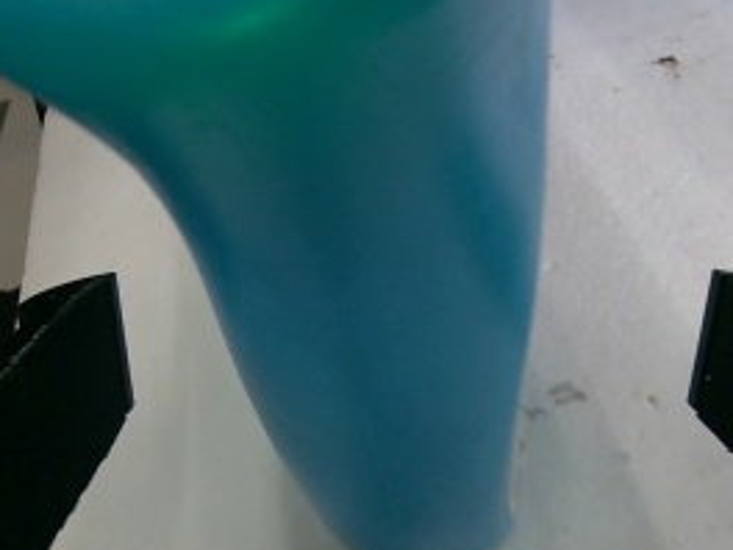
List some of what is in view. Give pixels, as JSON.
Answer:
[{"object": "bottle", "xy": [354, 204]}]

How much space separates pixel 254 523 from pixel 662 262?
136 mm

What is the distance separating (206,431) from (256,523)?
3.1 cm

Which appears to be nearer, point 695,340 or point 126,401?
point 126,401

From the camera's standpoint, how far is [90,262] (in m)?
0.222

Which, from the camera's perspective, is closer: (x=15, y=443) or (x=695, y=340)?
(x=15, y=443)

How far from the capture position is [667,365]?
162 mm

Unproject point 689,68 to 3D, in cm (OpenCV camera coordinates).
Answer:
(12.0, -7.7, 22.5)

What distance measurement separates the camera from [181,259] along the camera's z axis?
214 mm

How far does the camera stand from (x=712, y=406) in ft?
0.314

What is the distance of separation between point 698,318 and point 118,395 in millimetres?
150

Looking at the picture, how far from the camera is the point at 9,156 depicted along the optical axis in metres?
1.437

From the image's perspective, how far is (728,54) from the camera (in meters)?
0.226

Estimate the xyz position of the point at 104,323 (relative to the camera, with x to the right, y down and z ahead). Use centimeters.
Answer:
(-4.0, 0.7, 9.1)

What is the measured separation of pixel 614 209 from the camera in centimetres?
19.4

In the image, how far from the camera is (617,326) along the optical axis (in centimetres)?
17.1

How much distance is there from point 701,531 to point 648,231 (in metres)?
0.087

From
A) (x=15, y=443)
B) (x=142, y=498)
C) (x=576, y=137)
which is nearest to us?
(x=15, y=443)
